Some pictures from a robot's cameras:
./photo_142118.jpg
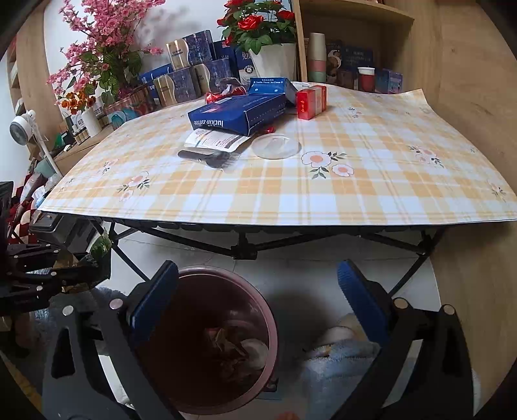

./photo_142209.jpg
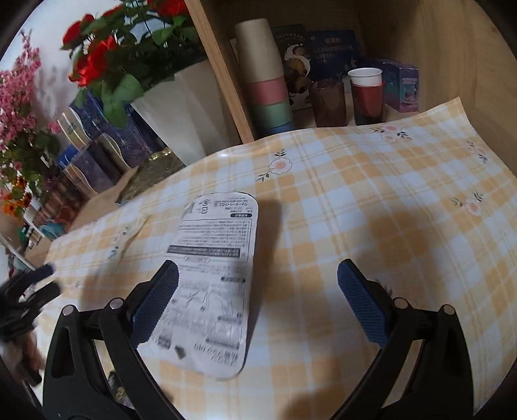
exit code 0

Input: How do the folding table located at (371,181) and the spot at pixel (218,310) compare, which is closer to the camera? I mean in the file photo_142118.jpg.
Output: The folding table located at (371,181)
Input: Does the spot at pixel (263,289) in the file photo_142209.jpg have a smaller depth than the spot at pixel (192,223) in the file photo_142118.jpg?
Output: Yes
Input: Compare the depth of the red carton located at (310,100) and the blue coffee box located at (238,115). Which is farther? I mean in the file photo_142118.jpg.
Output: The red carton
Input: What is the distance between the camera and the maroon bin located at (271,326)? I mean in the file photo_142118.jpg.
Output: 24.3 centimeters
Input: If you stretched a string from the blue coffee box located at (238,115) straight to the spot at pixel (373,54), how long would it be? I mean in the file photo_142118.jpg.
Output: 89.5 centimeters
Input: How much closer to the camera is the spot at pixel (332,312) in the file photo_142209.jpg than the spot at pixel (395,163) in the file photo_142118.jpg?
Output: 9.3 centimeters
